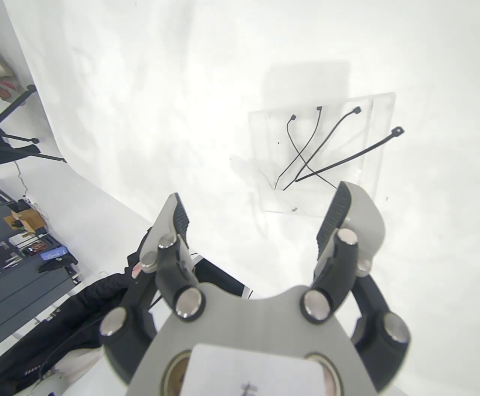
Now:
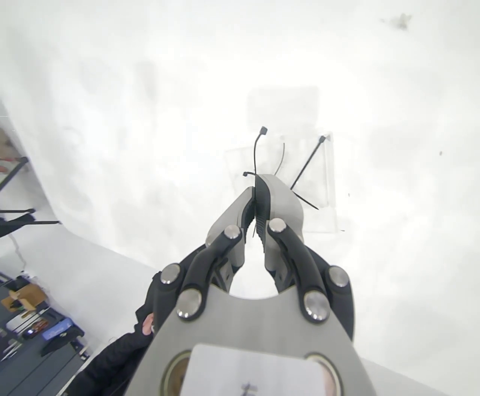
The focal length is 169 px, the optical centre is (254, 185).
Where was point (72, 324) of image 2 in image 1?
[67, 252]
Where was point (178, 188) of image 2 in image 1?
[193, 147]
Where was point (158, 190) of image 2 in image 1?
[171, 145]
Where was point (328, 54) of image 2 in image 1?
[430, 12]
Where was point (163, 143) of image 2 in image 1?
[186, 92]
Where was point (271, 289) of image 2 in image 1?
[267, 269]
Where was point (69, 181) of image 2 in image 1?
[75, 115]
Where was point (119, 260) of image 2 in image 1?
[117, 205]
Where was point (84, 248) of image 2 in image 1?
[85, 187]
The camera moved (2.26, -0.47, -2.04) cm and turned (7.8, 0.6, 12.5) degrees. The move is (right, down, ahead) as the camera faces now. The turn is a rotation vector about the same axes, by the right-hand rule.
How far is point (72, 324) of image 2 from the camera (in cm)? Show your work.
In image 1: (67, 252)
Lens distortion: small
Corrected for the turn = (67, 252) rotated by (-7.8, -0.6, -12.5) degrees = (70, 326)
Parallax in x = 70 - 72 = -2 px, too small to triangulate
Depth ~ 279.1 cm
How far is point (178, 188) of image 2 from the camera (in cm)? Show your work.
In image 1: (193, 147)
Lens distortion: small
Corrected for the turn = (193, 147) rotated by (-7.8, -0.6, -12.5) degrees = (188, 184)
Parallax in x = 188 - 178 = 10 px
Pixels from centre = 188 - 254 = -66 px
Depth = (focal length * move right - pixels from centre * move ahead) / parallax = (169 * 2.26 - (-66) * (-2.04)) / 10 = (381.94 - 134.64) / 10 = 247.3 / 10 = 24.7 cm
